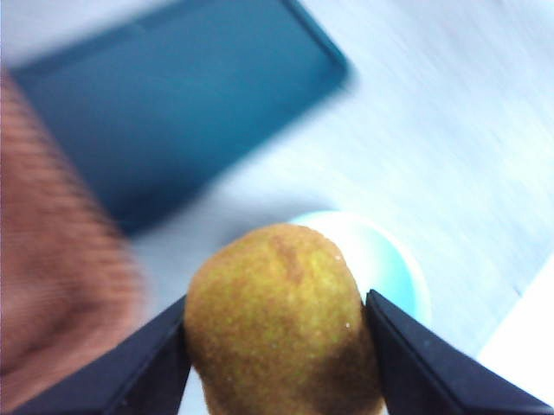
- Nearer to camera: the yellow-brown fruit at pixel (280, 325), or the point at (304, 109)?
a. the yellow-brown fruit at pixel (280, 325)
b. the point at (304, 109)
- a.
- Estimate the distance from the camera to the point at (46, 363).
a. 39 centimetres
b. 23 centimetres
- b.
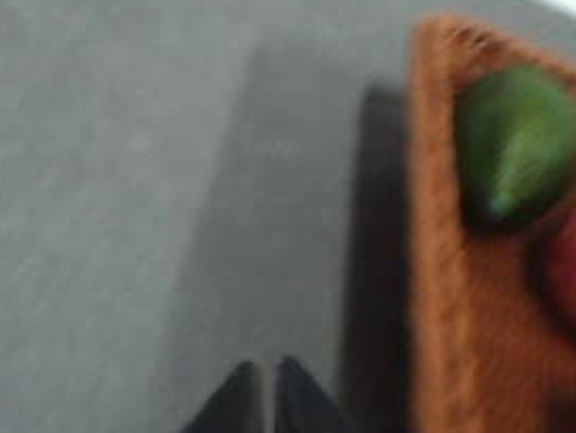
- Nearer to camera: the green fruit at pixel (518, 141), or the point at (139, 415)?
a. the green fruit at pixel (518, 141)
b. the point at (139, 415)
- b.
- Estimate the distance from the camera to the wicker basket at pixel (448, 284).
a. 40 centimetres
b. 27 centimetres
- b.
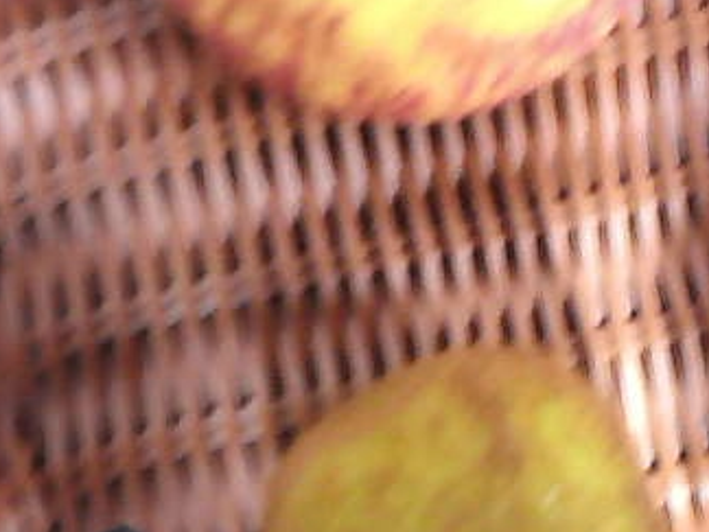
- Nearer to camera: the point at (346, 443), or the point at (60, 217)?
a. the point at (346, 443)
b. the point at (60, 217)
- a.
- Estimate the distance from the camera to the point at (134, 31).
a. 9 centimetres
b. 16 centimetres
- b.
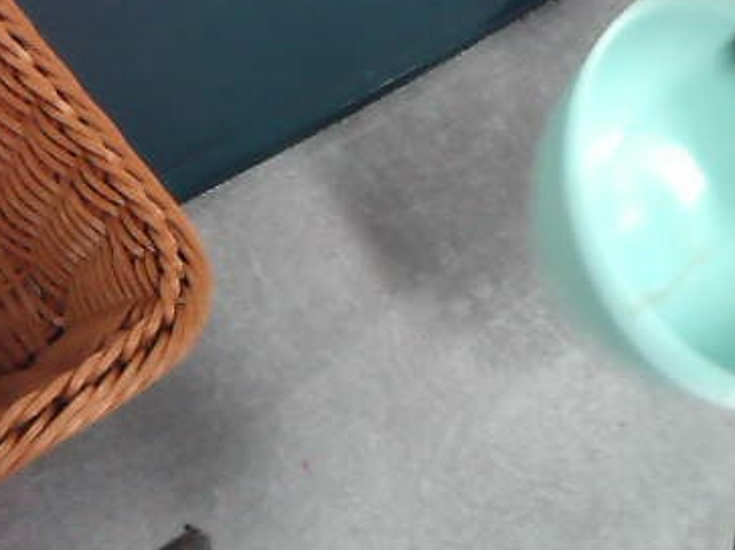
- Estimate the distance from the camera to the point at (173, 419).
a. 32 centimetres
b. 9 centimetres
c. 21 centimetres
d. 14 centimetres
- a.
